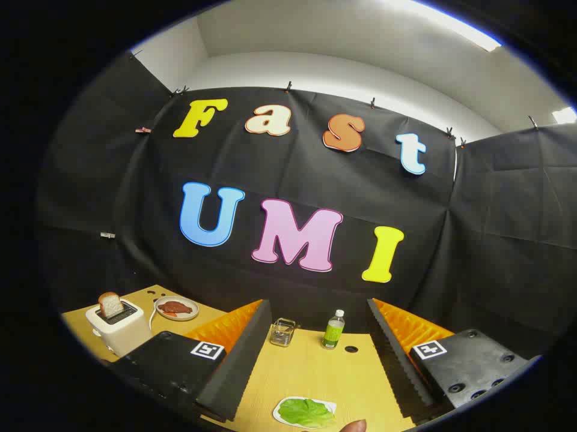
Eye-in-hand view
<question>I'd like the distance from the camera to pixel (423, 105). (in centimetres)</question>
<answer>Measured from the camera, pixel (423, 105) is 92 centimeters away.</answer>
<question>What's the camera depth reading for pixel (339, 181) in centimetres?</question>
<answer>The z-distance from the camera to pixel (339, 181) is 86 centimeters.</answer>
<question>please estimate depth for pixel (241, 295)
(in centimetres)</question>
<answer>Pixel (241, 295) is at a depth of 83 centimeters.</answer>
